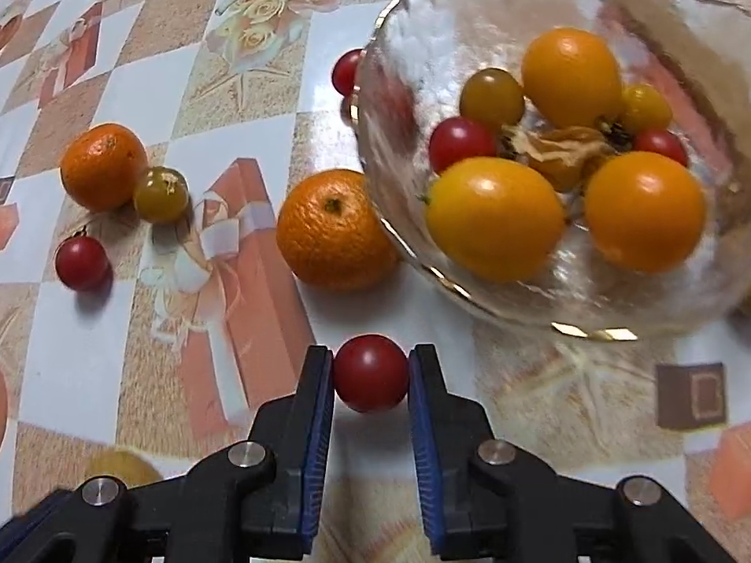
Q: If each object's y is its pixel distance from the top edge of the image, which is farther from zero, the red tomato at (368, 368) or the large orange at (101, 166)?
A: the red tomato
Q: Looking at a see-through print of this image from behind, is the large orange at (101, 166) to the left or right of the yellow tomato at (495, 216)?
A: right
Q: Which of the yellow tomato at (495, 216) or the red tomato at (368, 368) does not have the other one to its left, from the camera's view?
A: the red tomato
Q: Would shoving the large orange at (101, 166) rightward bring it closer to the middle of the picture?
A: yes
